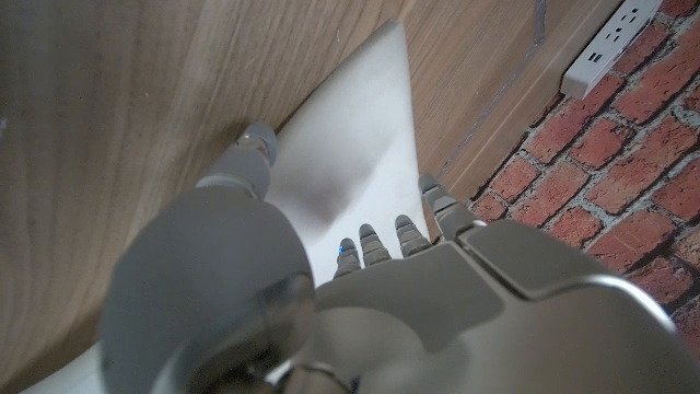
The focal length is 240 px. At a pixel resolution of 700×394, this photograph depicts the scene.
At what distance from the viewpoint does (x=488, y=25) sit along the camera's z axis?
234mm

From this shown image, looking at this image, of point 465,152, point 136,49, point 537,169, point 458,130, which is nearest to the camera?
point 136,49

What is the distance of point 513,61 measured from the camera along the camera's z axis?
0.309m

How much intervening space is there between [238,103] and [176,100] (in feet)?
0.098

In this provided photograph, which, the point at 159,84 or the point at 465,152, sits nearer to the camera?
the point at 159,84

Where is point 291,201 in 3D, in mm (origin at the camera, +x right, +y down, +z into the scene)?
(-38, -1, 175)

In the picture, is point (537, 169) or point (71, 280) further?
point (537, 169)

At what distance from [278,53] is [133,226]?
125mm

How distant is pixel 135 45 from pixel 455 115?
11.98 inches

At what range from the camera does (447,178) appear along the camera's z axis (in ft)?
1.389

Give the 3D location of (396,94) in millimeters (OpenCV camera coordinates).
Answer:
(38, -74, 181)

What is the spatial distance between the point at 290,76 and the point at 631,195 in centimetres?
63.9

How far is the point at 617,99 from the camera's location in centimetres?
47.0

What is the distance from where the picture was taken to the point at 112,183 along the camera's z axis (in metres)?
0.124

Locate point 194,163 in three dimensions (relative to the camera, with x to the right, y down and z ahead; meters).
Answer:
(-0.088, -0.021, 0.143)

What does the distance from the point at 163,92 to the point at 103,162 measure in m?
0.043

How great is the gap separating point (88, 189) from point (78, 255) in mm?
42

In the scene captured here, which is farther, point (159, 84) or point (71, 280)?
point (71, 280)

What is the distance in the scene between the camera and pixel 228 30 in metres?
0.115

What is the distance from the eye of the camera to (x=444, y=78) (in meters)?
0.243

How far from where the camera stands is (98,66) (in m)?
0.097

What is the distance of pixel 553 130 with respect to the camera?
520 millimetres

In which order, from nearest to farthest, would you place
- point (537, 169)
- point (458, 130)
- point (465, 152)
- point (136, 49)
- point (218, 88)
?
point (136, 49) < point (218, 88) < point (458, 130) < point (465, 152) < point (537, 169)
